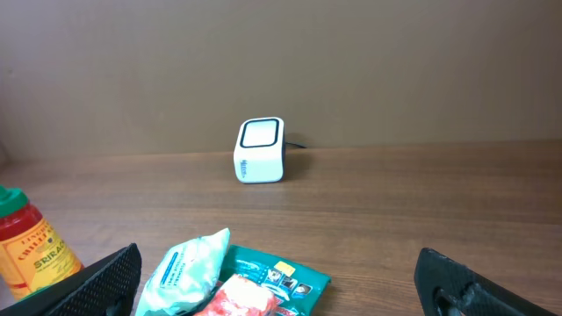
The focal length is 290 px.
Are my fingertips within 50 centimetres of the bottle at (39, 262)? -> yes
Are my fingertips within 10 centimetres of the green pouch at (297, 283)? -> no
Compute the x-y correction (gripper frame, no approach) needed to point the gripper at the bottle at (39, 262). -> left by 22.8 centimetres, down by 13.2 centimetres
